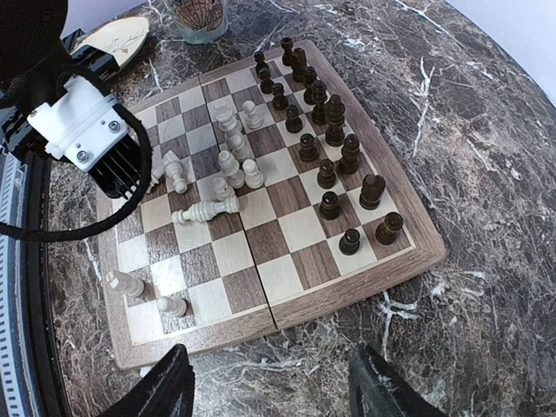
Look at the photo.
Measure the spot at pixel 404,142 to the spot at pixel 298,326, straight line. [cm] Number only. 20.5
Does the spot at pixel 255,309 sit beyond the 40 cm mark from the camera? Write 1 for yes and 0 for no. 0
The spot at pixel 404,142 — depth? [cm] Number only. 27.9
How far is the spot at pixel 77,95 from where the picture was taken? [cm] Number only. 15.1
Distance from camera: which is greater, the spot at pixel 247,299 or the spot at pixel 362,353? spot at pixel 247,299
